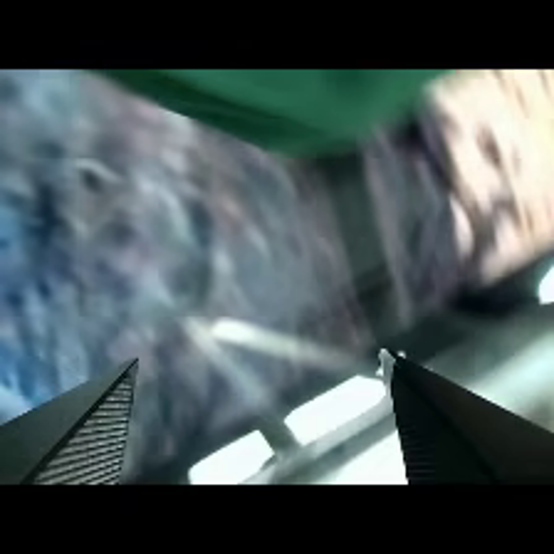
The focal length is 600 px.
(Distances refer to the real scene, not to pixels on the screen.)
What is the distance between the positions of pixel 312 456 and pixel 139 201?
0.214 m

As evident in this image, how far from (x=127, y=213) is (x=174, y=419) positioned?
5.00 inches

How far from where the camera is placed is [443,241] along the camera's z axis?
40.5 cm

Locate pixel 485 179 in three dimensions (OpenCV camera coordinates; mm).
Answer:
(155, -73, 404)

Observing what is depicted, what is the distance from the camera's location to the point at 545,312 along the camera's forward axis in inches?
18.54

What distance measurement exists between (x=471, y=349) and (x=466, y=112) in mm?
177

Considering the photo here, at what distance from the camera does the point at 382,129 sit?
1.177ft

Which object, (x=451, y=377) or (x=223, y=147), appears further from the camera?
(x=451, y=377)

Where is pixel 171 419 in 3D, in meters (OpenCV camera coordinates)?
(-0.052, 0.079, 0.355)

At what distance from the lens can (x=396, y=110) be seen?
1.174 feet

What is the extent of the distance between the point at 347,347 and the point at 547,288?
182mm

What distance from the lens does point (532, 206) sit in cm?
43.0

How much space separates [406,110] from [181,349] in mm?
198

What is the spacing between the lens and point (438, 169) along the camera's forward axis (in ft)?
1.264

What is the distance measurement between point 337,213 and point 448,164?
3.43 inches

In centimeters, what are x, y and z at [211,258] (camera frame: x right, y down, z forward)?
(-2.7, -1.6, 33.7)

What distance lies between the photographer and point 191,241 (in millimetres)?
329

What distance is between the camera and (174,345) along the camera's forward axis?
0.343 meters

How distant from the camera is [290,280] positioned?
0.364 m
